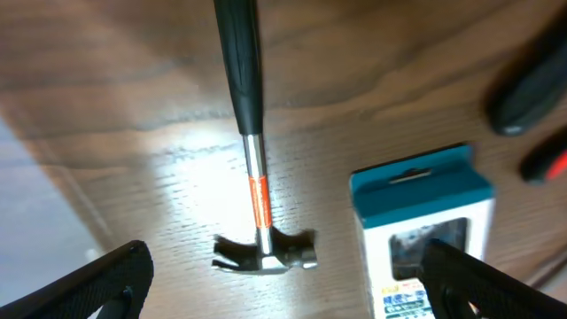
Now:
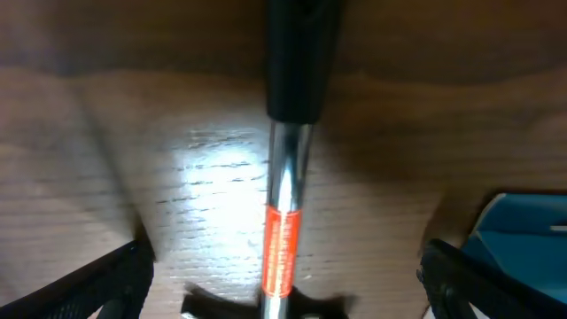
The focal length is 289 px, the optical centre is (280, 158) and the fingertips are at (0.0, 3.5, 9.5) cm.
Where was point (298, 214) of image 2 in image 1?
[264, 178]
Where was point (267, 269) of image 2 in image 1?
[255, 212]
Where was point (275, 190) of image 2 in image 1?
[250, 169]
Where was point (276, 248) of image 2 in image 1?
[257, 198]
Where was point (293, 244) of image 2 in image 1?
[265, 194]
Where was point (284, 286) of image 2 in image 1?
[266, 221]
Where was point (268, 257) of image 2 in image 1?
[254, 204]
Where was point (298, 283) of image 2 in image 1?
[279, 225]
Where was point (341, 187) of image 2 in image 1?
[286, 163]
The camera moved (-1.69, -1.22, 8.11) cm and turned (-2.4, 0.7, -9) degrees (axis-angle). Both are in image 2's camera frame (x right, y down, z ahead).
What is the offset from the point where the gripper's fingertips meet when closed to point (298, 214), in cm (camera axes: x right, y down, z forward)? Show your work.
Match in image 1: (264, 178)
Lens distortion: small
Without the rotation = (264, 178) rotated by (2.4, -0.7, 9) degrees = (259, 163)
Parallax in y = 163 - 214 = -51 px
Pixels from centre = 163 - 158 = 5 px
Depth = (focal length × move down - pixels from centre × move ahead) / parallax = (289 × (-1.22) - 5 × 8.11) / (-51) = (-352.58 - 40.55) / (-51) = -393.13 / (-51) = 7.7 cm
Right of the camera = (x - centre x) × depth / focal length = (298 - 280) × 7.7 / 289 = 0.5 cm
Down from the camera = (y - centre y) × depth / focal length = (214 - 158) × 7.7 / 289 = 1.5 cm
From the fingertips = (right, down, depth) - fingertips = (0.5, 1.5, 7.7) - (0.0, 3.5, 9.5) = (0.5, -2.0, -1.8) cm
Would closing now pinch that exact spot? no
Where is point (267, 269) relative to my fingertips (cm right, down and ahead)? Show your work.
Match in image 1: (255, 212)
Lens distortion: small
Without the rotation = (255, 212) rotated by (2.4, -0.7, 9) degrees = (244, 195)
Parallax in y = 195 - 269 = -74 px
Pixels from centre = 195 - 158 = 37 px
Depth = (focal length × move down - pixels from centre × move ahead) / parallax = (289 × (-1.22) - 37 × 8.11) / (-74) = (-352.58 - 300.07) / (-74) = -652.65 / (-74) = 8.8 cm
Right of the camera = (x - centre x) × depth / focal length = (267 - 280) × 8.8 / 289 = -0.4 cm
Down from the camera = (y - centre y) × depth / focal length = (269 - 158) × 8.8 / 289 = 3.4 cm
From the fingertips = (right, down, depth) - fingertips = (-0.4, 3.4, 8.8) - (0.0, 3.5, 9.5) = (-0.4, -0.1, -0.7) cm
Would closing now pinch that exact spot? yes
